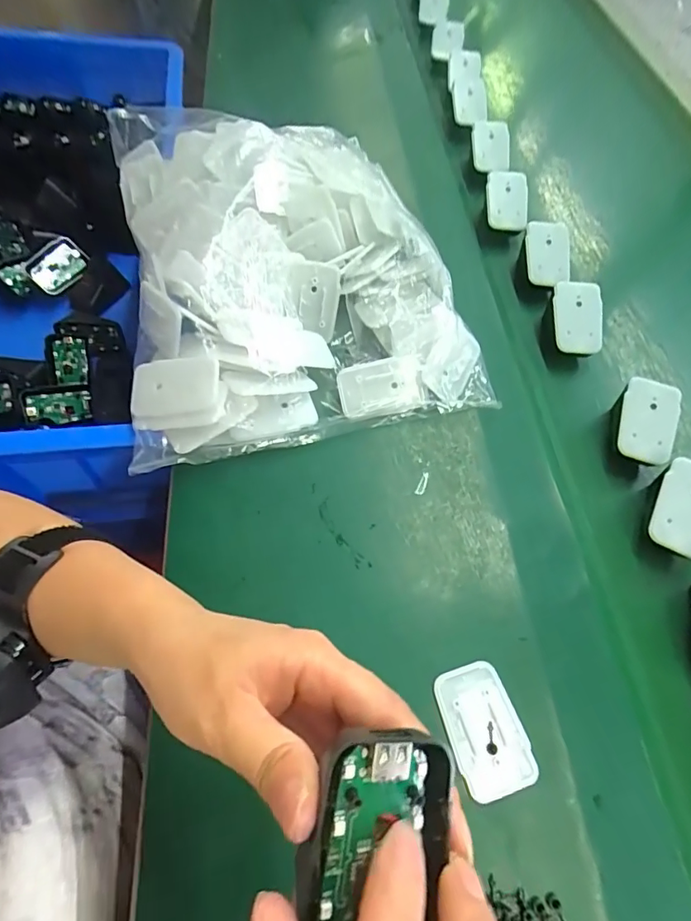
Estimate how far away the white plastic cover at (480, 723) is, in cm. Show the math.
Endpoints: (459, 668), (509, 795)
Physical span ≈ 8.4 cm
Span in the image = √((509 − 459)² + (795 − 668)²) = 136 px
Focal length ≈ 480 px
Distance = focal length × physical span ÷ span in the image = 480 × 8.4 ÷ 136 = 29.6 cm
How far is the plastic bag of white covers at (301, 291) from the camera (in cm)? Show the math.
Endpoints: (130, 401), (497, 401)
Physical span ≈ 32.3 cm
Span in the image = 497 − 130 = 367 px
Distance = focal length × physical span ÷ span in the image = 480 × 32.3 ÷ 367 = 42.2 cm
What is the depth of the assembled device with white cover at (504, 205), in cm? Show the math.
Endpoints: (506, 171), (506, 232)
Physical span ≈ 6.4 cm
Span in the image = 232 − 171 = 61 px
Distance = focal length × physical span ÷ span in the image = 480 × 6.4 ÷ 61 = 50.4 cm
